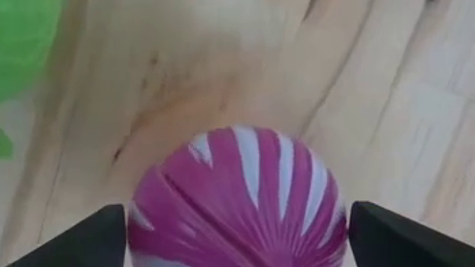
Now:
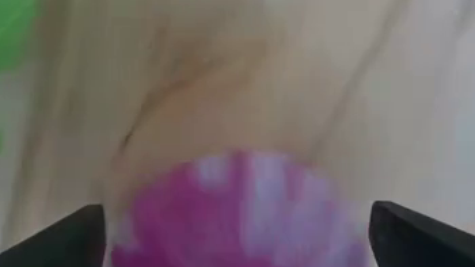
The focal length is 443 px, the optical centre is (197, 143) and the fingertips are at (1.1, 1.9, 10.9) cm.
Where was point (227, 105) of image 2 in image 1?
[205, 126]
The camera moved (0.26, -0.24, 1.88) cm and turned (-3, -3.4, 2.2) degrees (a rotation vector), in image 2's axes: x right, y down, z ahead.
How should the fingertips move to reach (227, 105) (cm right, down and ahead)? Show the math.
Same point in image 1: (205, 126)
Lens distortion: small
With the camera's turn undone = (205, 126) rotated by (3, 3.4, -2.2) degrees = (230, 102)
Disparity in x = 230 - 227 = 3 px, too small to triangulate
Depth: about 11.2 cm
Right of the camera = (x - centre x) * depth / focal length = (227 - 197) * 11.2 / 443 = 0.8 cm
Down from the camera = (y - centre y) * depth / focal length = (105 - 143) * 11.2 / 443 = -1.0 cm
Offset = (right, down, depth) - fingertips = (0.8, -1.0, 11.2) - (1.1, 1.9, 10.9) = (-0.3, -2.9, 0.3) cm
Between the fingers? no
